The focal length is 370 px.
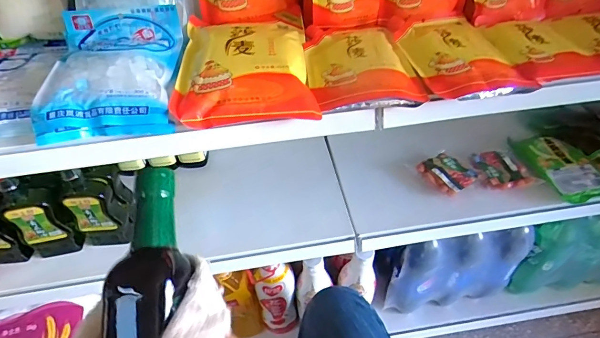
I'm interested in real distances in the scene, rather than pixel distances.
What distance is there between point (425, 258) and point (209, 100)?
2.027ft

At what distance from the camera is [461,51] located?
524 mm

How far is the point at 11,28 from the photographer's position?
0.574 metres

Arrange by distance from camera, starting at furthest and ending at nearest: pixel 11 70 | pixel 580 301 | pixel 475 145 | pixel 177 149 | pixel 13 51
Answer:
1. pixel 580 301
2. pixel 475 145
3. pixel 177 149
4. pixel 13 51
5. pixel 11 70

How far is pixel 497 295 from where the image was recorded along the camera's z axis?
1024 mm

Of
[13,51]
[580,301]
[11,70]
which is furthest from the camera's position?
[580,301]

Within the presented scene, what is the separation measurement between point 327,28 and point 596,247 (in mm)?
847

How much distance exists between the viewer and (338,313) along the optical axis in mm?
615

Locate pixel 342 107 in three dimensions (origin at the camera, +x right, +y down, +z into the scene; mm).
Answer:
(53, -77, 465)

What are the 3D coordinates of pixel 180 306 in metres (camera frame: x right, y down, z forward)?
(-0.088, 0.101, 0.271)

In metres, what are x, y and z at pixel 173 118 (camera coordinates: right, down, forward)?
(-0.146, -0.059, 0.427)

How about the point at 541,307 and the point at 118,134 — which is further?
the point at 541,307

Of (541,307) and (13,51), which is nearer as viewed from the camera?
(13,51)

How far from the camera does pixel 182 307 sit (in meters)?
0.269

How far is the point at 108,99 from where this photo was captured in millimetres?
424

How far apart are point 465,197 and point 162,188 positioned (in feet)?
2.119

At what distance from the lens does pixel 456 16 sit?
64.0 centimetres

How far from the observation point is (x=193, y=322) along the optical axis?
0.263 m

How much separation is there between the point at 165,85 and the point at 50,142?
14.5 cm

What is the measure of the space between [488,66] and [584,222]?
0.587m

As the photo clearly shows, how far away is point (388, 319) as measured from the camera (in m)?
1.045

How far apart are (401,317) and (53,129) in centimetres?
95.9
